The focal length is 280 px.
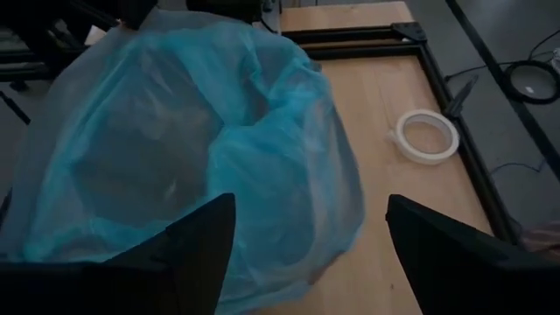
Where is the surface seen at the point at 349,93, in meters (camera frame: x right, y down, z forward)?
(0.128, -0.125, 0.541)

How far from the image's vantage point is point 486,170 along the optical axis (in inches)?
17.17

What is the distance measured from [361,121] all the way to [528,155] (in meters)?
1.305

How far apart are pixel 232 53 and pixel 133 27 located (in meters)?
0.087

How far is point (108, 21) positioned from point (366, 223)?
541 mm

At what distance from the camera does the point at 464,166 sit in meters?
0.458

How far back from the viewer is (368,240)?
0.403 metres

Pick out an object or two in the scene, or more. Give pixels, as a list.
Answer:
- bin [262,175]

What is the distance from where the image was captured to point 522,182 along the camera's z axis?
1253mm

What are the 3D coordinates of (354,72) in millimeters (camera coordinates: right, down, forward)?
(145, -173, 567)

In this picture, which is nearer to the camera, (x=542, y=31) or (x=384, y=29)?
(x=384, y=29)

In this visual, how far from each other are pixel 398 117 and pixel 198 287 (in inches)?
19.85

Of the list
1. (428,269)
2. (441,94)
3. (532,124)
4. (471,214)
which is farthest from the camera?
(532,124)

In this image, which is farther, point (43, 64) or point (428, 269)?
point (43, 64)

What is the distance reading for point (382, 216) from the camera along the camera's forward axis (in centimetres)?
42.0

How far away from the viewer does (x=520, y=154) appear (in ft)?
4.348

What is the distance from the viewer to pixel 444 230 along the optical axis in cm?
7.4

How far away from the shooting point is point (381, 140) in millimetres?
486
